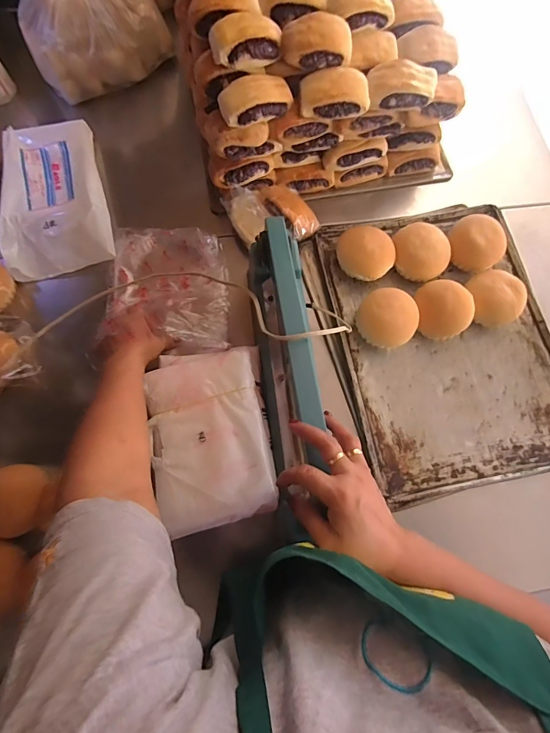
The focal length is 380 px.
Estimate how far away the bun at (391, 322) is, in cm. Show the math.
Opposite edges: (354, 319), (419, 319)
True size ≈ 10.0 cm
Size in the image = 419 - 354 = 65 px
Depth = focal length * true size / size in the image = 380 * 10.0 / 65 = 58.5 cm
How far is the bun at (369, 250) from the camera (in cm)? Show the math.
Opposite edges: (335, 252), (395, 252)
True size ≈ 9.6 cm
Size in the image = 395 - 335 = 60 px
Depth = focal length * true size / size in the image = 380 * 9.6 / 60 = 60.8 cm
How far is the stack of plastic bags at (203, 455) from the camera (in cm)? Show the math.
Opposite edges: (194, 354), (221, 526)
True size ≈ 22.1 cm
Size in the image = sqrt((221 - 194)^2 + (526 - 354)^2) = 174 px
Depth = focal length * true size / size in the image = 380 * 22.1 / 174 = 48.3 cm
